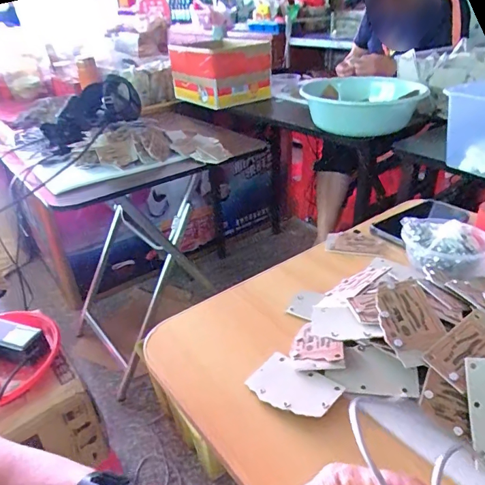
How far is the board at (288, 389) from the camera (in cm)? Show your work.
Edge pixels: (256, 370), (330, 408)
True span: about 8.1 cm
Apparent span = sqrt((330 - 256)^2 + (408 - 370)^2) = 83 px
Focal length: about 410 px
Distance from the camera = focal length * true span / apparent span = 410 * 8.1 / 83 = 40.0 cm
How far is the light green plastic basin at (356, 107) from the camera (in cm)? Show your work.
Edge pixels: (299, 93), (429, 93)
True span: about 35.6 cm
Apparent span = 429 - 299 = 130 px
Distance from the camera = focal length * true span / apparent span = 410 * 35.6 / 130 = 112.3 cm
